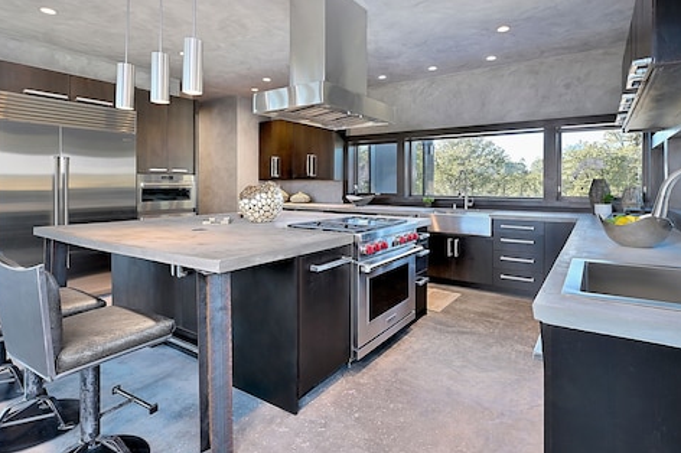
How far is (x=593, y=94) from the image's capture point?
399cm

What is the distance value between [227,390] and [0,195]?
343 centimetres

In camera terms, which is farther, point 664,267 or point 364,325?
point 364,325

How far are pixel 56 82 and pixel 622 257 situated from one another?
16.4 ft

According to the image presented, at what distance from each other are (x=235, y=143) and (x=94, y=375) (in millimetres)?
4772

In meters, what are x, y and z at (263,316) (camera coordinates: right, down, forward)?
(-0.42, 0.49, 2.20)

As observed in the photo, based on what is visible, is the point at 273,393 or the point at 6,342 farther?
the point at 273,393

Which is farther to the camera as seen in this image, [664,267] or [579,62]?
[579,62]

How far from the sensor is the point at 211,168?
6.47 m

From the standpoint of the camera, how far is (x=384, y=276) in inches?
107

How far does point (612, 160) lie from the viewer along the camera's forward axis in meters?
4.05

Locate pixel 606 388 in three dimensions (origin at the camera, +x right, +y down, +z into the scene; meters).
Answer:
(0.71, 0.43, 1.04)

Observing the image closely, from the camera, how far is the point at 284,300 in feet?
6.87

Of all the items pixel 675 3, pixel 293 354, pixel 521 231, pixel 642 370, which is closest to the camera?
pixel 642 370

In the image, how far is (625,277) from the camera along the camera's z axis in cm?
163

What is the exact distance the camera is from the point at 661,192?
1284mm

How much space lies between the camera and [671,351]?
96cm

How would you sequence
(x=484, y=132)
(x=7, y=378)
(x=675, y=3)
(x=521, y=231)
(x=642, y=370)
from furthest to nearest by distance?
(x=484, y=132) → (x=521, y=231) → (x=7, y=378) → (x=675, y=3) → (x=642, y=370)

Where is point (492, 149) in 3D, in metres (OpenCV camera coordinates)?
(1.95, -0.99, 4.79)

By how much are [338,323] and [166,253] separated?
1094mm

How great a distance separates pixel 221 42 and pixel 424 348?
349cm

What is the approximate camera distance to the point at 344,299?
7.91 feet

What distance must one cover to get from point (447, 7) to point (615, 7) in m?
1.35
